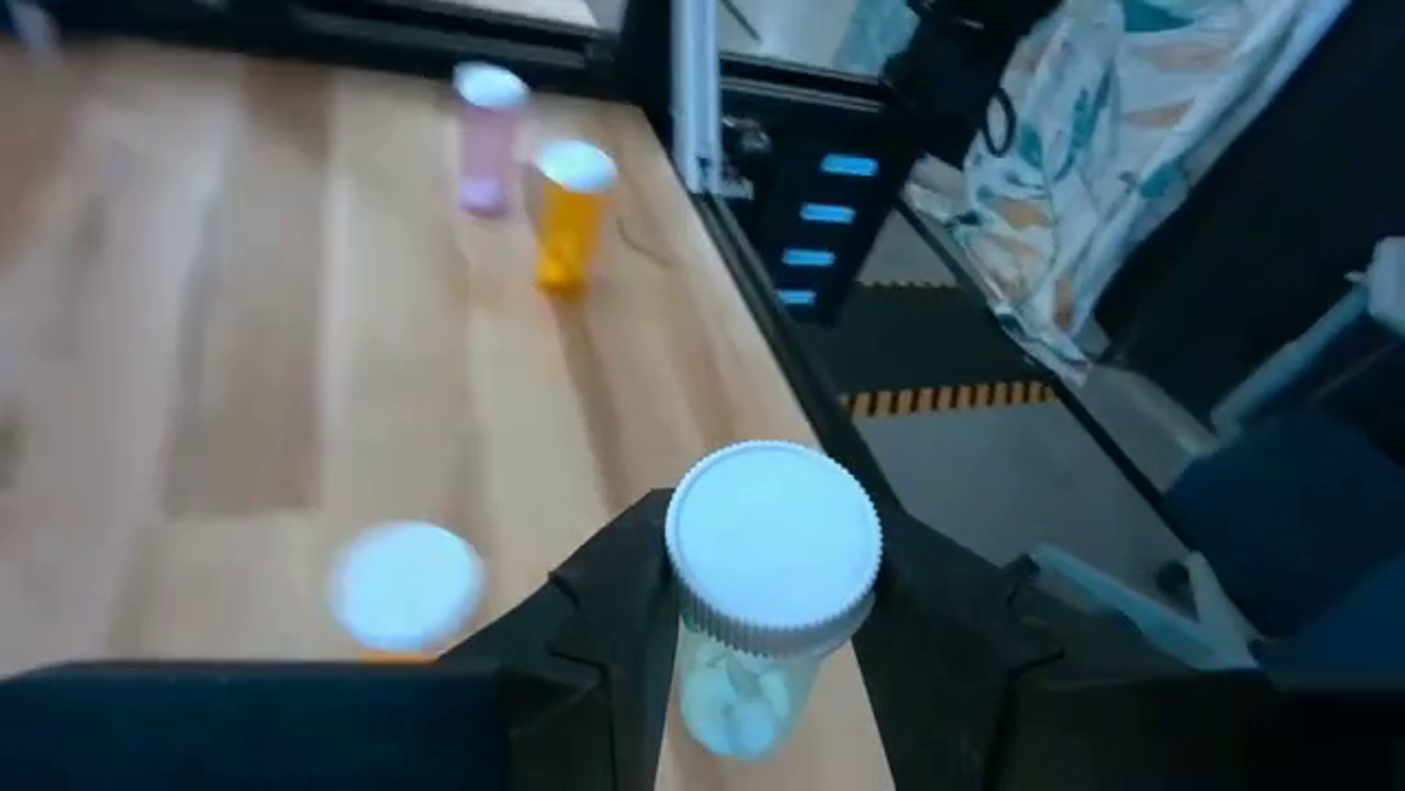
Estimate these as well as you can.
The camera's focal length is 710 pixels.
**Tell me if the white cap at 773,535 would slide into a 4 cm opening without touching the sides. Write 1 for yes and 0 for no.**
1

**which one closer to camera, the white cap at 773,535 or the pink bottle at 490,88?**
The white cap.

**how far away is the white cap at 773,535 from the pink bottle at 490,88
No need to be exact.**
Approximately 29 cm.

